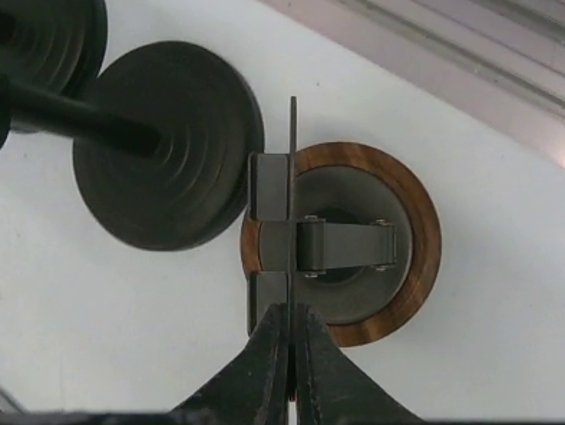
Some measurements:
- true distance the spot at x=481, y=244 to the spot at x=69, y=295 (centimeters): 23
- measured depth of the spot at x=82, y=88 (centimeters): 32
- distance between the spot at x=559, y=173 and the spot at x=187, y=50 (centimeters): 19
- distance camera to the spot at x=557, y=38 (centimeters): 25
